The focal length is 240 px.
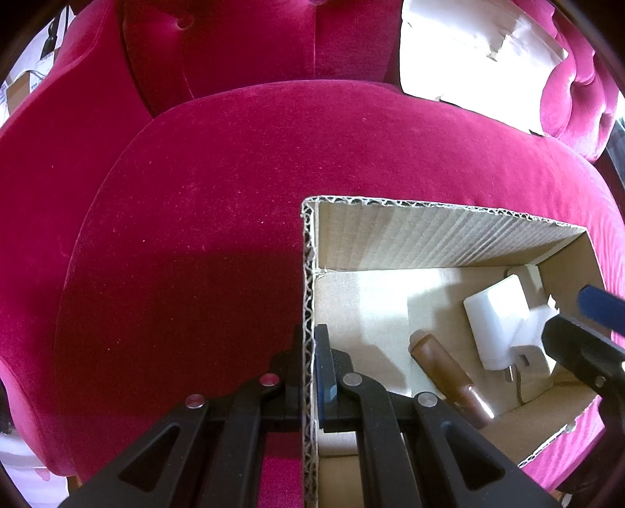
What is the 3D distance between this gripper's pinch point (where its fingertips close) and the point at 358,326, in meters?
0.03

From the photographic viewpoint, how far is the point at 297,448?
0.10 meters

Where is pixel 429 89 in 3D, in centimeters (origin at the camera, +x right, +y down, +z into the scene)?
(15.4, -23.0, 21.5)

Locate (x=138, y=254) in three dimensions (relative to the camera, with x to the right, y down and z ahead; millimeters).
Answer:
(-133, -11, 154)

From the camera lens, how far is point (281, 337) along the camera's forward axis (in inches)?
5.09

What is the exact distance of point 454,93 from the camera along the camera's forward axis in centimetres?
21.4

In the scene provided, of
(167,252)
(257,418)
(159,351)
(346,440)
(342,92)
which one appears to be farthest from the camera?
(342,92)

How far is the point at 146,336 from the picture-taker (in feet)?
0.43

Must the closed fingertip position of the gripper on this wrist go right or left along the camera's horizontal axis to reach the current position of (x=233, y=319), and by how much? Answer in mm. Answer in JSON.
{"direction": "left", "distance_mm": 44}

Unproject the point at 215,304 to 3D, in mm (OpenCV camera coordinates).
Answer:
(-57, 22, 138)

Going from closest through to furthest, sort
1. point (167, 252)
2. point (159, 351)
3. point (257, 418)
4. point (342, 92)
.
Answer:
point (257, 418) < point (159, 351) < point (167, 252) < point (342, 92)

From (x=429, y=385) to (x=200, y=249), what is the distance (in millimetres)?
169

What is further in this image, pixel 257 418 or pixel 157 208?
pixel 157 208

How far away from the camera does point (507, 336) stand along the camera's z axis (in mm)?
101

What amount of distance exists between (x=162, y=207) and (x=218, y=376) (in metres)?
0.14

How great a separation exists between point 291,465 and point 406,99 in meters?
0.35

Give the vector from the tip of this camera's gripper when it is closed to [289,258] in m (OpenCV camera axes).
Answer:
(-0.012, -0.041, 0.017)

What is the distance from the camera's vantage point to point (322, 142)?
18.7 centimetres

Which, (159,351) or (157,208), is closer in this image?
(159,351)

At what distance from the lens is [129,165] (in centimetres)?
20.0

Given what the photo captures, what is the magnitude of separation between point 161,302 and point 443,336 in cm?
18.2

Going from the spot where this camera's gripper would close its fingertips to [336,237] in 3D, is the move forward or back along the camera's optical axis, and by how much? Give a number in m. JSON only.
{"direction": "back", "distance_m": 0.024}

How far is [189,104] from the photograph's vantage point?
0.24 m

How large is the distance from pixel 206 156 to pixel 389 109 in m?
0.19

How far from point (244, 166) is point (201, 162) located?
1.80 inches

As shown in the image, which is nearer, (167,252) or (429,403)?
(429,403)

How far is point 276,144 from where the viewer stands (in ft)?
0.62
